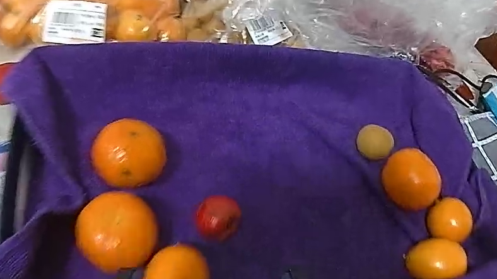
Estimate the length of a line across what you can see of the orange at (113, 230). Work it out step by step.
Real size: about 4.1 cm
Endpoints: (75, 240), (156, 221)
Size in pixels = sqrt((156 - 75)^2 + (240 - 221)^2) = 83 px
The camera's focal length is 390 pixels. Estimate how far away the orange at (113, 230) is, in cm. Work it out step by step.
Depth = focal length * real size / size in pixels = 390 * 4.1 / 83 = 19.3 cm
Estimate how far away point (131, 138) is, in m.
0.210
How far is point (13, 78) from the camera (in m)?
0.222
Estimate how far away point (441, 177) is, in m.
0.268
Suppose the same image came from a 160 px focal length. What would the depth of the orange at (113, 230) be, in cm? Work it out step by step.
Depth = focal length * real size / size in pixels = 160 * 4.1 / 83 = 7.9 cm
